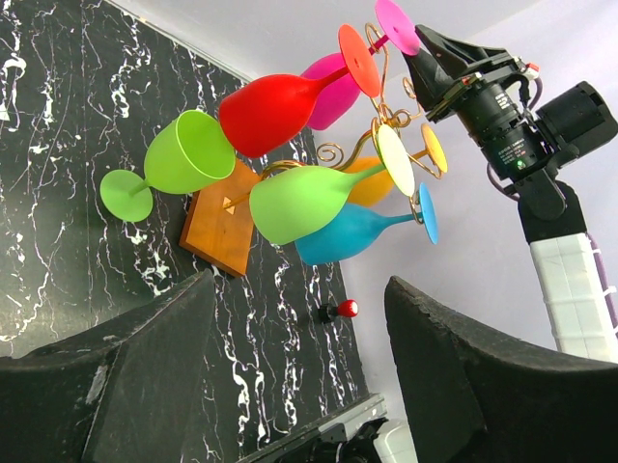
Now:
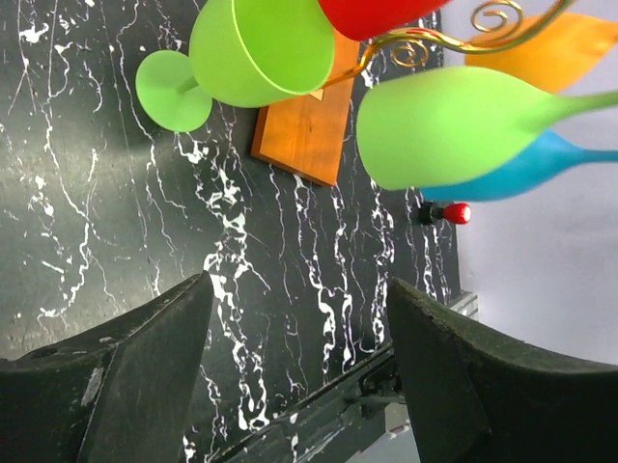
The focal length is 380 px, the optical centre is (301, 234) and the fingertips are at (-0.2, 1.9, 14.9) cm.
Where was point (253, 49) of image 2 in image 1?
[187, 151]
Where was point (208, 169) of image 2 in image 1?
[145, 250]
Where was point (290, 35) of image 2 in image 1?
[209, 154]
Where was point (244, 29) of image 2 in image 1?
[182, 141]
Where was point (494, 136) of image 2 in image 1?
[323, 194]
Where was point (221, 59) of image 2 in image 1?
[167, 157]
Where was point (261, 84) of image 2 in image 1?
[190, 171]
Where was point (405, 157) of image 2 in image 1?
[277, 213]
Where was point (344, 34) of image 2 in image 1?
[241, 152]
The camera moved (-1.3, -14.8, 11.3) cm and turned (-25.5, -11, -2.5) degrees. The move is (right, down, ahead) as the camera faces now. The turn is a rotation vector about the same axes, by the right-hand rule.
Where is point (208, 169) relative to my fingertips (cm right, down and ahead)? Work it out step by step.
In image 1: (145, 250)
Lens distortion: small
Corrected for the turn = (145, 250) rotated by (25.5, 11, 2.5) degrees = (220, 70)
Disparity in y = 70 − 169 = -99 px
Pixels from centre = 70 − 234 = -164 px
Depth = (focal length × move down − pixels from centre × move ahead) ÷ disparity = (380 × (-14.8) − (-164) × 11.3) ÷ (-99) = (-5624 − (-1853.2)) ÷ (-99) = -3770.8 ÷ (-99) = 38.1 cm
Right of the camera = (x − centre x) × depth ÷ focal length = (208 − 301) × 38.1 ÷ 380 = -9.3 cm
Down from the camera = (y − centre y) × depth ÷ focal length = (169 − 234) × 38.1 ÷ 380 = -6.5 cm
Offset = (right, down, depth) − fingertips = (-9.3, -6.5, 38.1) − (-0.2, 1.9, 14.9) = (-9.1, -8.4, 23.2) cm
Is that point where the fingertips would close? no
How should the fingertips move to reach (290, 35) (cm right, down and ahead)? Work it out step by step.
In image 1: (209, 154)
Lens distortion: small
Corrected for the turn = (209, 154) rotated by (25.5, 11, 2.5) degrees = (281, -54)
Disparity in y = -54 − 35 = -89 px
Pixels from centre = -54 − 234 = -288 px
Depth = (focal length × move down − pixels from centre × move ahead) ÷ disparity = (380 × (-14.8) − (-288) × 11.3) ÷ (-89) = (-5624 − (-3254.4)) ÷ (-89) = -2369.6 ÷ (-89) = 26.6 cm
Right of the camera ≈ -0.8 cm
Down from the camera ≈ -14.1 cm
Offset = (right, down, depth) − fingertips = (-0.8, -14.1, 26.6) − (-0.2, 1.9, 14.9) = (-0.6, -16.0, 11.7) cm
Is that point where the fingertips would close? no
